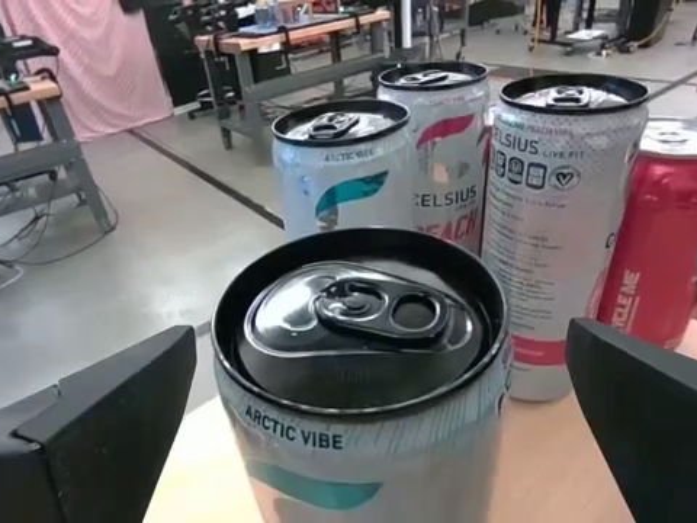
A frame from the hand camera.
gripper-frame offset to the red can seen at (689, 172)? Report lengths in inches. 5.8 inches right / 1.0 inches up / 4.3 inches forward
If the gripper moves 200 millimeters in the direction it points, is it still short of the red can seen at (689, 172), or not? No
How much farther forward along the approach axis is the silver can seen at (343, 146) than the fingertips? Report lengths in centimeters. ~7.2 centimeters
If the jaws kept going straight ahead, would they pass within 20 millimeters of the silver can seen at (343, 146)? No
